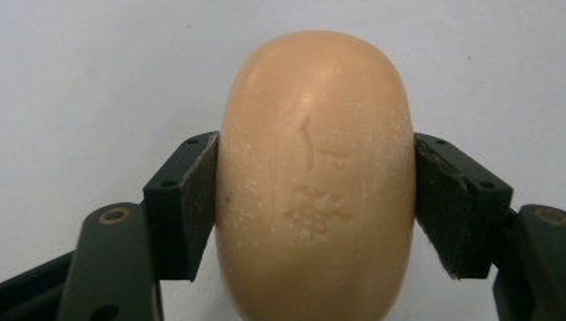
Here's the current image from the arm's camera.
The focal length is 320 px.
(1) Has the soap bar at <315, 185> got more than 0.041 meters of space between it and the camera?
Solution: Yes.
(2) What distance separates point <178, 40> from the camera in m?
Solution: 0.168 meters.
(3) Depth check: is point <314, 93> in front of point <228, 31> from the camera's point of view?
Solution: Yes.
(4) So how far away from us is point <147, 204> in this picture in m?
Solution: 0.071 meters.
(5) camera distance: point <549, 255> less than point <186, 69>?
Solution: Yes.
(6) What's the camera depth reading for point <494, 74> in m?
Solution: 0.160 meters.
